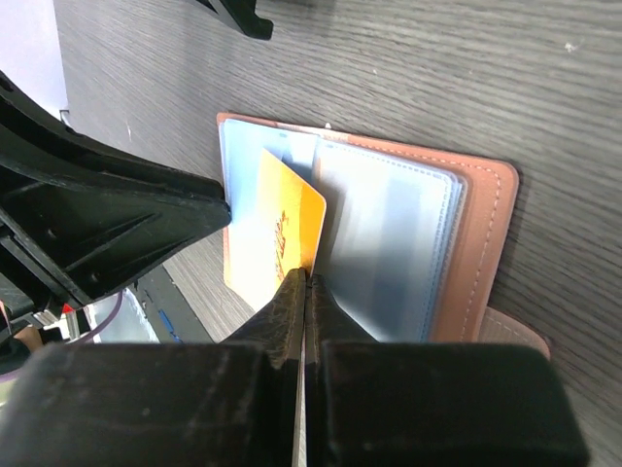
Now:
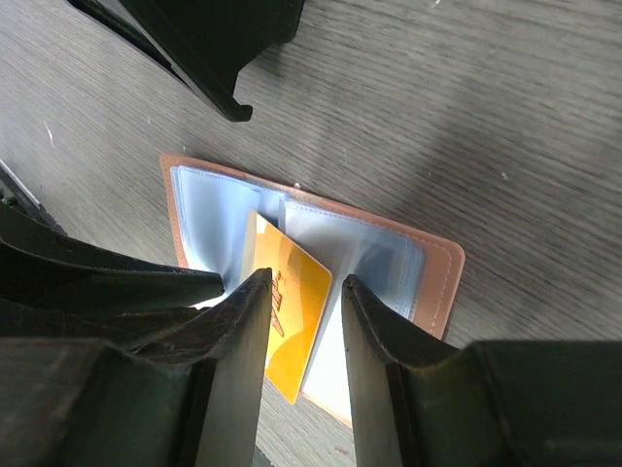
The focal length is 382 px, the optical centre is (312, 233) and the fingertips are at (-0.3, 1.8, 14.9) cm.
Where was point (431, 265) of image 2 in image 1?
[476, 197]
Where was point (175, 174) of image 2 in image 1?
[222, 131]
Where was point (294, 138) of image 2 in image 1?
[325, 72]
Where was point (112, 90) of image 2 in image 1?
[173, 72]
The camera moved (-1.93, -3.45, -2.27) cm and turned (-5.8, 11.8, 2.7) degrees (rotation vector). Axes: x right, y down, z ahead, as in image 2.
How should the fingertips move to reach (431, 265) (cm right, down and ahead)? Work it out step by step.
Match in image 1: (476, 197)
Lens distortion: small
Without the rotation = (476, 197) rotated by (5.8, -11.8, -2.7) degrees = (388, 155)
Parallax in y = 155 - 265 = -110 px
Pixels from centre = 155 - 233 = -78 px
Depth = (focal length · move down - pixels from centre · move ahead) / parallax = (382 · (-3.45) - (-78) · (-2.27)) / (-110) = (-1317.9 - 177.06) / (-110) = -1494.96 / (-110) = 13.6 cm
Right of the camera = (x - centre x) · depth / focal length = (431 - 312) · 13.6 / 382 = 4.2 cm
Down from the camera = (y - centre y) · depth / focal length = (265 - 233) · 13.6 / 382 = 1.1 cm
Offset = (right, down, depth) - fingertips = (4.2, 1.1, 13.6) - (-0.3, 1.8, 14.9) = (4.5, -0.7, -1.3) cm
Between the fingers? maybe
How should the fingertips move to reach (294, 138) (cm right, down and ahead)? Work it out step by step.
Match in image 1: (325, 72)
Lens distortion: small
Without the rotation = (325, 72) rotated by (5.8, -11.8, -2.7) degrees = (235, 22)
Parallax in y = 22 - 138 = -116 px
Pixels from centre = 22 - 233 = -211 px
Depth = (focal length · move down - pixels from centre · move ahead) / parallax = (382 · (-3.45) - (-211) · (-2.27)) / (-116) = (-1317.9 - 478.97) / (-116) = -1796.87 / (-116) = 15.5 cm
Right of the camera = (x - centre x) · depth / focal length = (294 - 312) · 15.5 / 382 = -0.7 cm
Down from the camera = (y - centre y) · depth / focal length = (138 - 233) · 15.5 / 382 = -3.9 cm
Offset = (right, down, depth) - fingertips = (-0.7, -3.9, 15.5) - (-0.3, 1.8, 14.9) = (-0.4, -5.7, 0.6) cm
Between the fingers? no
